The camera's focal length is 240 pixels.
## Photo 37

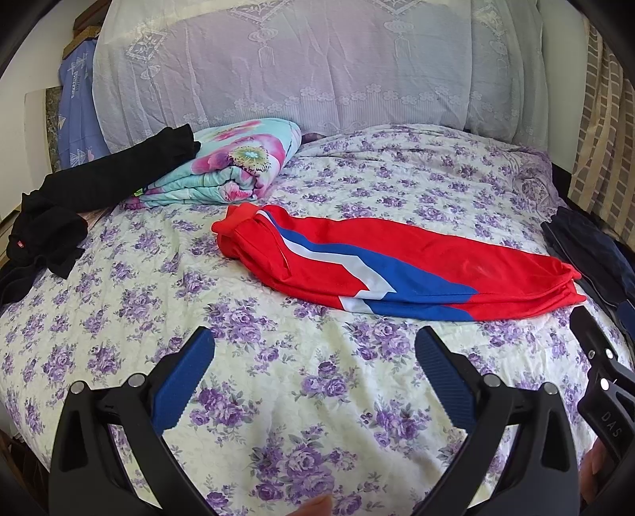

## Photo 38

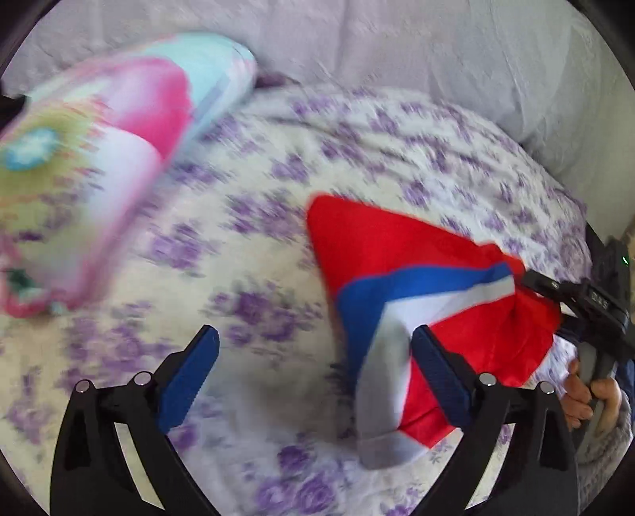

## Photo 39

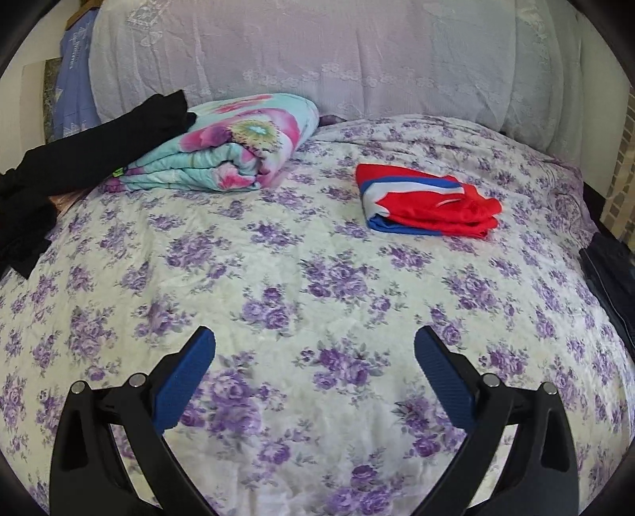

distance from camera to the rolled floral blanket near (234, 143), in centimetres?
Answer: 32.0 cm.
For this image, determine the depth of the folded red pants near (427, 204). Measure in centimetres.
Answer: 32.4 cm.
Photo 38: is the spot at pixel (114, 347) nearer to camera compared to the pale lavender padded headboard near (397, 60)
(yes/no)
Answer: Yes.
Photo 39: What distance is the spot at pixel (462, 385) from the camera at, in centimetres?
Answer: 6.4 cm.
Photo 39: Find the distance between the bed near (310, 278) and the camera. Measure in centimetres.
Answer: 24.1 cm.
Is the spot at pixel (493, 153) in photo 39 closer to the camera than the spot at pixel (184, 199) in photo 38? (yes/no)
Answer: No.
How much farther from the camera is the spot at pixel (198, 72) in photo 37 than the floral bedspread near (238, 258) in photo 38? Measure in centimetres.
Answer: 43.2 cm.
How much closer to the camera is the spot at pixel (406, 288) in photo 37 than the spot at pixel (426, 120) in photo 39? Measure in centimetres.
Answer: 26.1 cm.
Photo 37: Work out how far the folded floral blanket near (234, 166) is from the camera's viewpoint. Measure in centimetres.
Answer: 44.4 cm.
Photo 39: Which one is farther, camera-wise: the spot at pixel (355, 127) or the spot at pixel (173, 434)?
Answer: The spot at pixel (355, 127).
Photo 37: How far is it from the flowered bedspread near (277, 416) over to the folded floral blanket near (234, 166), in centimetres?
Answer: 43.9 cm.
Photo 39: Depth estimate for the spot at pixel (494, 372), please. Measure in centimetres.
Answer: 15.9 cm.
